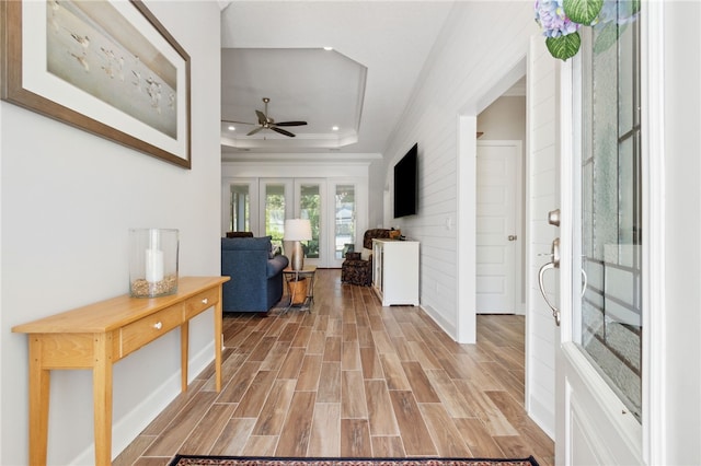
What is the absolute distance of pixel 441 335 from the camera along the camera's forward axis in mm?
3045

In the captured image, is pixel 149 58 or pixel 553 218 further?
pixel 149 58

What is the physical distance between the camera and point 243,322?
11.5 ft

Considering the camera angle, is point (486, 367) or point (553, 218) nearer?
point (553, 218)

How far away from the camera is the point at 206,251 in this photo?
2420 millimetres

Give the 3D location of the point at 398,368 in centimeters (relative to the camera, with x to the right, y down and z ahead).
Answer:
(36, 102, 233)

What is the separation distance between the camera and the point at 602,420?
0.66 m

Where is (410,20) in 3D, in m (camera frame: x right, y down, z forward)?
(0.56, -1.99, 2.87)

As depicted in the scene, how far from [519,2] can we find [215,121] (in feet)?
7.62

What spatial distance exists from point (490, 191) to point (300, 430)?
3.30 m

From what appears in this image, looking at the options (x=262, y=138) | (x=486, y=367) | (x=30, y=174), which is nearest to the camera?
(x=30, y=174)

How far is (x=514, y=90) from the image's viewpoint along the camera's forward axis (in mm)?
3664

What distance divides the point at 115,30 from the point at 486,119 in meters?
3.67

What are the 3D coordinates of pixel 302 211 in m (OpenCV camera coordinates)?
(-1.31, -0.59, 8.45)

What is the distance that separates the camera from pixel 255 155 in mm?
8000

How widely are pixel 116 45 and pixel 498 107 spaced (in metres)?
3.80

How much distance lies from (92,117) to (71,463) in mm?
1417

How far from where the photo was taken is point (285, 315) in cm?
374

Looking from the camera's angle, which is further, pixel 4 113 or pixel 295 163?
pixel 295 163

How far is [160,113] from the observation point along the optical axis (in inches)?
71.4

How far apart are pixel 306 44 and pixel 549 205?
2906 millimetres

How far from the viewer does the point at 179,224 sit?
2031 millimetres

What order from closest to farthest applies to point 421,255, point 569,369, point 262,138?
point 569,369 → point 421,255 → point 262,138
